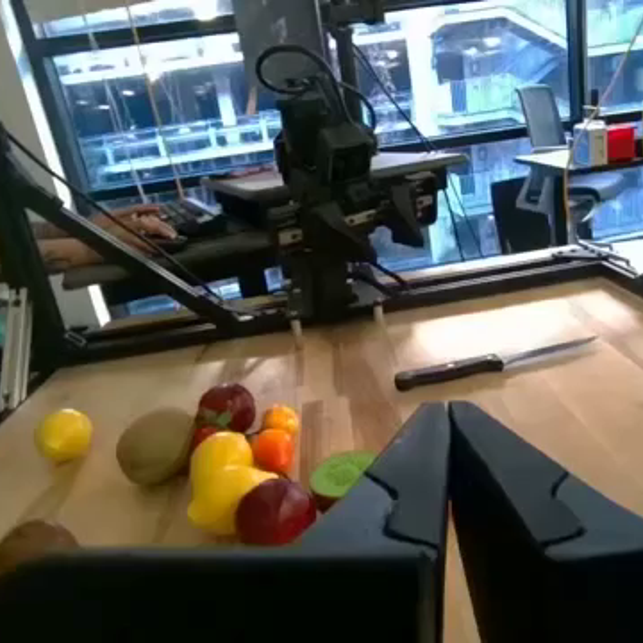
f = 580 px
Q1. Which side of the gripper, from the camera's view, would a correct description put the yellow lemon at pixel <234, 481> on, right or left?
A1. left

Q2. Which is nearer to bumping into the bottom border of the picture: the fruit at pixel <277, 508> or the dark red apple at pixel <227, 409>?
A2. the fruit

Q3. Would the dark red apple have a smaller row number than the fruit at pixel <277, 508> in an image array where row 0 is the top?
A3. yes

